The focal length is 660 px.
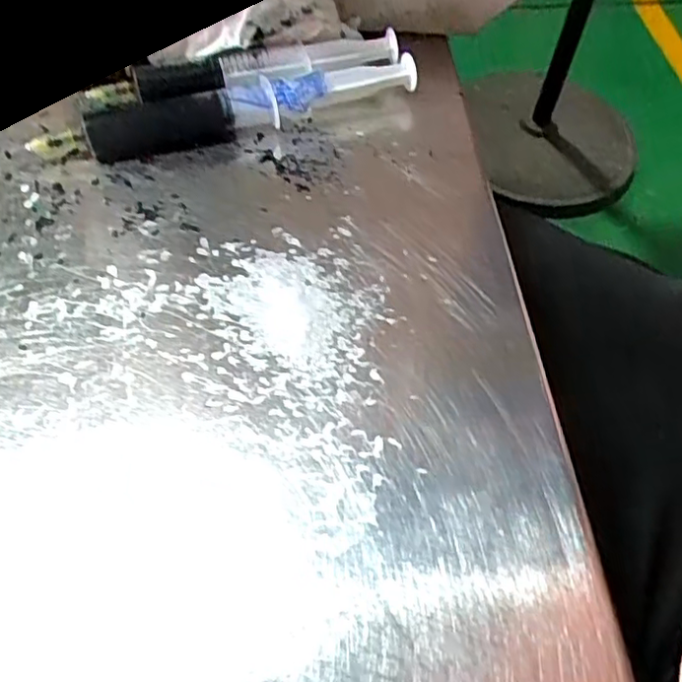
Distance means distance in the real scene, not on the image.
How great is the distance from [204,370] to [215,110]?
11.6 cm

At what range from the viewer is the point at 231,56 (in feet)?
0.967

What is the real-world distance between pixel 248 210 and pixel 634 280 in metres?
0.200

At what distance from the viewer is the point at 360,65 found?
0.994ft

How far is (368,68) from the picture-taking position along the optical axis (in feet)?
0.988

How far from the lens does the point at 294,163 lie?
28.5 cm

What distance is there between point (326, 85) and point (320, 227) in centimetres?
7.2

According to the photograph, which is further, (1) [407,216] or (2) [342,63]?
(2) [342,63]

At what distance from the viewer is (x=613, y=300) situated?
33.3cm

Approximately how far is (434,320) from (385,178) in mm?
74

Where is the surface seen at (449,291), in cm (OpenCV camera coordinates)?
(4.1, -1.9, 25.1)

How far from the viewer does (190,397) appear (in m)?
0.243

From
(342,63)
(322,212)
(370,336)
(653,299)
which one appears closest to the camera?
(370,336)

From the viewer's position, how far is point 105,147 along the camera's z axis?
0.278 metres

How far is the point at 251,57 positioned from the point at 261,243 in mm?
97

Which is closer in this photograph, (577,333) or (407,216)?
(407,216)

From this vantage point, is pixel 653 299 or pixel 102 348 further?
pixel 653 299

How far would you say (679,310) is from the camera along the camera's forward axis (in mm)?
333

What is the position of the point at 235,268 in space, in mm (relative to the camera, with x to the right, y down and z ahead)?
(-40, -28, 252)

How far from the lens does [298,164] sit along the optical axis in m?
0.285

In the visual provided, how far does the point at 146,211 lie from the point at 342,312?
0.092 metres

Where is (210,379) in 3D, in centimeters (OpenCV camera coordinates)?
(-4.7, 1.4, 24.0)

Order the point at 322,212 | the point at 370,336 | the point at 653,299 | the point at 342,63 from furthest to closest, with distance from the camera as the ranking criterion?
the point at 653,299, the point at 342,63, the point at 322,212, the point at 370,336
